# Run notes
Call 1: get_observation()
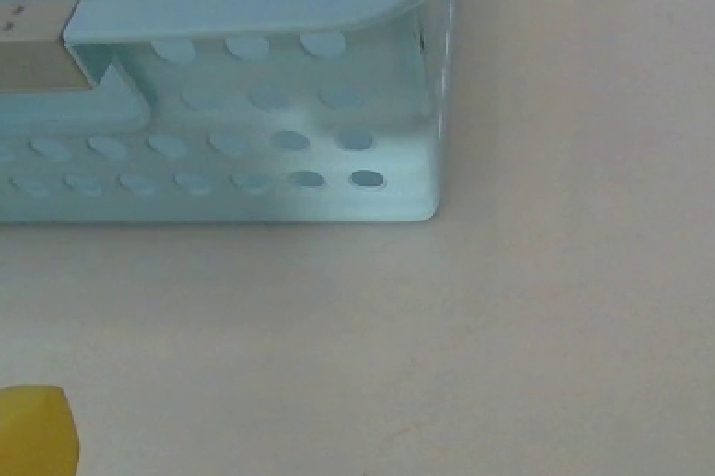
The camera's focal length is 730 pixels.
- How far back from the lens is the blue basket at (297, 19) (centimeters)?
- 11.9 cm
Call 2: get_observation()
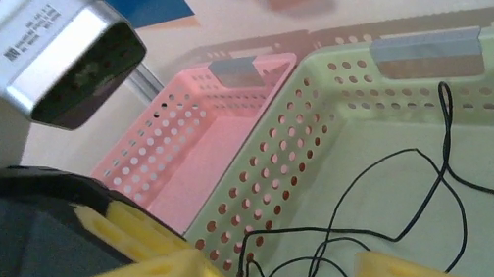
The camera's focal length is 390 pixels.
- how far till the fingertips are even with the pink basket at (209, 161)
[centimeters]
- 32.3 cm
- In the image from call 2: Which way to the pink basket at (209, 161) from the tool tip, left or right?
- left
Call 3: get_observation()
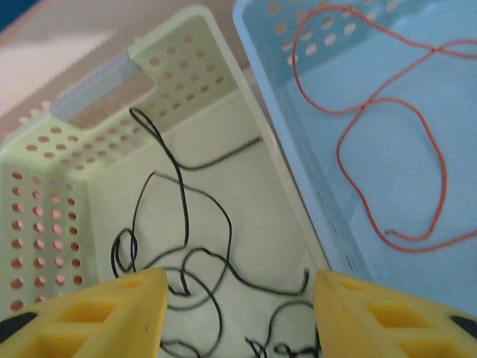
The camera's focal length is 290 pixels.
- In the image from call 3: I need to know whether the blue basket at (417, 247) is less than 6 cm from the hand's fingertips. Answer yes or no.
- no
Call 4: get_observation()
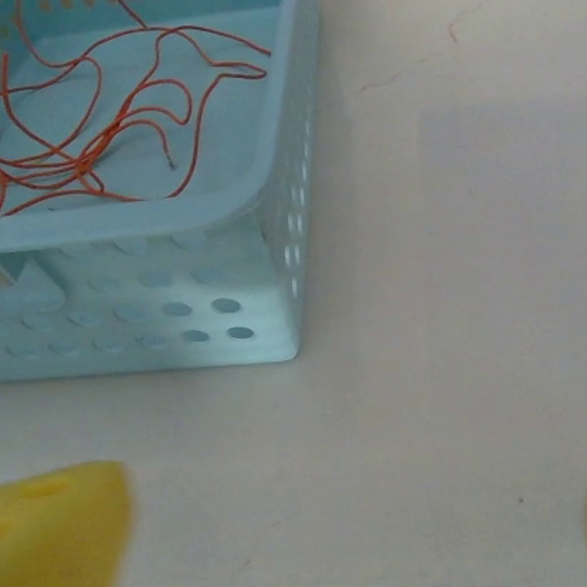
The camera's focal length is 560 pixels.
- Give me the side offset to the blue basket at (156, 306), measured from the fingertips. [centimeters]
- left by 5.6 cm
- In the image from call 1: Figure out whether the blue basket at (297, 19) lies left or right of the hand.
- left
